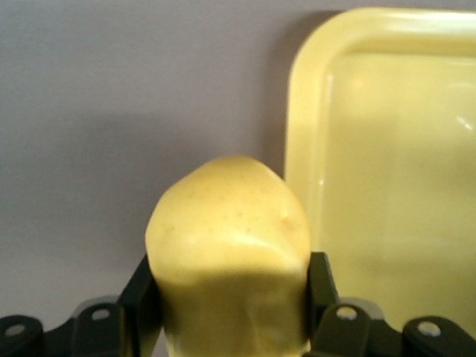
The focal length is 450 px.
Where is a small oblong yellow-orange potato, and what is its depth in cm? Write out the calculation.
Pixel: (229, 230)
Endpoints: (154, 277), (305, 277)
Span in pixels = 305 − 154 = 151 px
Real span ≈ 4.4 cm
Distance from the camera = focal length × real span ÷ span in pixels = 450 × 4.4 ÷ 151 = 13.1 cm
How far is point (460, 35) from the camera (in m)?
0.216
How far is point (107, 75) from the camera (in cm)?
24.2
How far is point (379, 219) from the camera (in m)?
0.261
